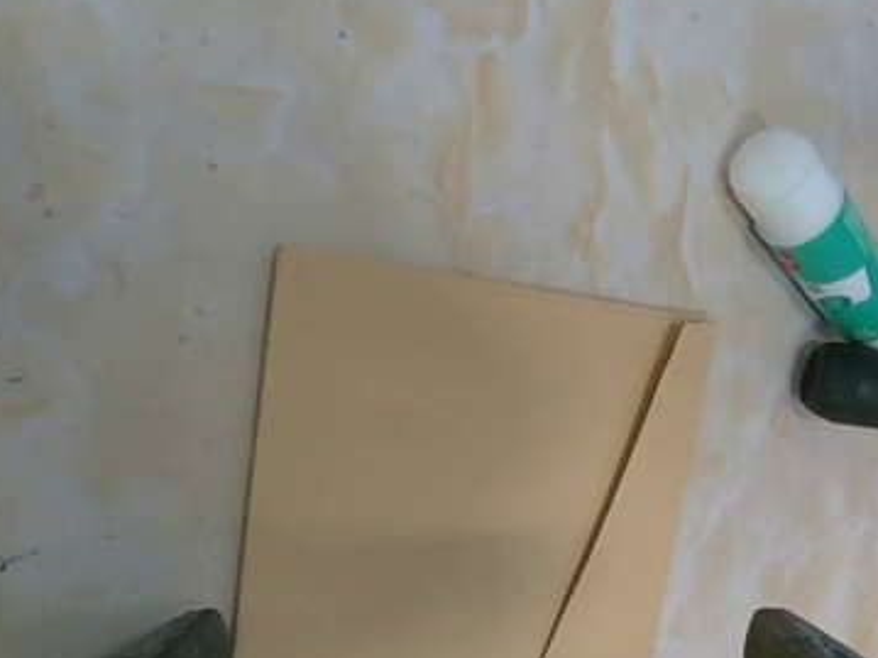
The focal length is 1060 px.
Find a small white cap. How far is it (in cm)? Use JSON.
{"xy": [781, 182], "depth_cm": 21.2}
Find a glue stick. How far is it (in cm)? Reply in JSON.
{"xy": [818, 238], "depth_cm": 22.1}
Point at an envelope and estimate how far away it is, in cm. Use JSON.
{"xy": [478, 404], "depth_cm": 18.1}
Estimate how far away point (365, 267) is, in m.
0.157
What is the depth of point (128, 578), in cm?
14.1
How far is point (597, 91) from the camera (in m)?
0.186
